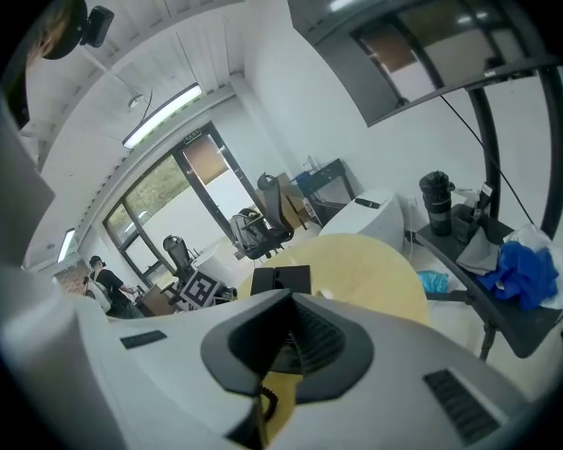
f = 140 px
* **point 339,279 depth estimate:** 0.31 metres
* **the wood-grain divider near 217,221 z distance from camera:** not found
